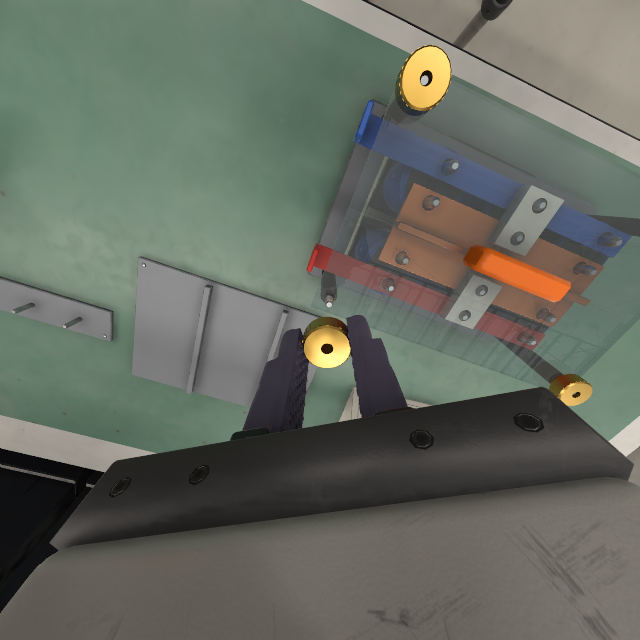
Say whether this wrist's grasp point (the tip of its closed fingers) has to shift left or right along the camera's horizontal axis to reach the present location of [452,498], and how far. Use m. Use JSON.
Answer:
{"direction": "right", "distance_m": 0.018}

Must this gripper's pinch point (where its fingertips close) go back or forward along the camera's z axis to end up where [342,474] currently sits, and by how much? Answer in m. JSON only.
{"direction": "back", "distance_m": 0.100}

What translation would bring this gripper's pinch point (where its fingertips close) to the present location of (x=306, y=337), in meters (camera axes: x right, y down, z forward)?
(-0.011, -0.001, -0.014)

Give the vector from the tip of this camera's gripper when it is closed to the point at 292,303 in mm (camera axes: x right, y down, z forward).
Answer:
(-40, -32, 195)

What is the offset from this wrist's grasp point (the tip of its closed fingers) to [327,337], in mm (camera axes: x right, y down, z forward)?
(0, -1, -15)

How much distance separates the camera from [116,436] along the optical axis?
1.523 feet

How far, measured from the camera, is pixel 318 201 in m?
0.29

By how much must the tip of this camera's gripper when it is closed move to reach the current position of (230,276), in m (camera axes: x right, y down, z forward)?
(-0.118, -0.065, 0.181)

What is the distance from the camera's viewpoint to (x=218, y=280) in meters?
0.34

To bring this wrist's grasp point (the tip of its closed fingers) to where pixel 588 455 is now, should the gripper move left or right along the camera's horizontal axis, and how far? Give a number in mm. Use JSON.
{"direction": "right", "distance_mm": 41}

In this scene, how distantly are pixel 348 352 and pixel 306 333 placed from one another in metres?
0.03

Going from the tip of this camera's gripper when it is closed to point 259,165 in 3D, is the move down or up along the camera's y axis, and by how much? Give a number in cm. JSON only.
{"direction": "up", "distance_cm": 17.4}

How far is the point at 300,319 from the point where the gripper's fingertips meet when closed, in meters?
0.20

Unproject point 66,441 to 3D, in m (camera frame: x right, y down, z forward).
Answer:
(-0.457, 0.219, 0.473)

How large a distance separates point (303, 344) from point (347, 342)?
23mm

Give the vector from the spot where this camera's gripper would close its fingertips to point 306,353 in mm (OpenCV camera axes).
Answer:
(-11, 8, -10)

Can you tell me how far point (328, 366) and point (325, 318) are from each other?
2.7 cm

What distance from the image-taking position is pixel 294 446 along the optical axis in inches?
2.39

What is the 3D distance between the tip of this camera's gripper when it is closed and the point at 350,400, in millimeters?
289

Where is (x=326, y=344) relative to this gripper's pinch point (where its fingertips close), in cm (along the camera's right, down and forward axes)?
(0.0, 0.4, -0.1)
